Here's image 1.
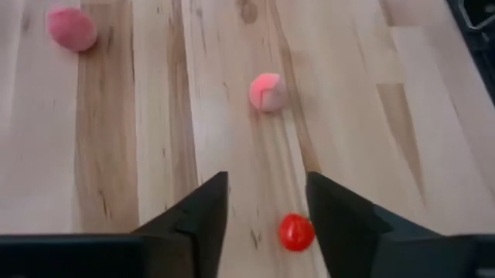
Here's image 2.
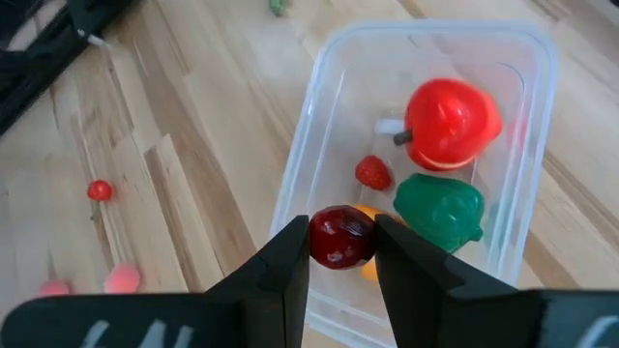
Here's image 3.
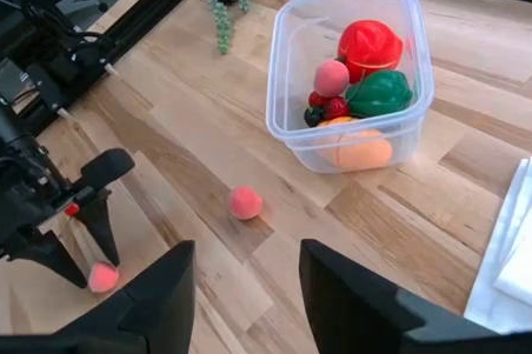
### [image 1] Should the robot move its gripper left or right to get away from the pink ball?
right

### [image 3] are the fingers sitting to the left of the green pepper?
yes

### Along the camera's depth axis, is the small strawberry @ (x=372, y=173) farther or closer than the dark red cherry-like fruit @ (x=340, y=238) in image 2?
farther

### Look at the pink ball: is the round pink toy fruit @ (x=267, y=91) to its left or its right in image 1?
right

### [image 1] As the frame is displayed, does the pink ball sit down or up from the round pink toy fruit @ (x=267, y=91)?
up

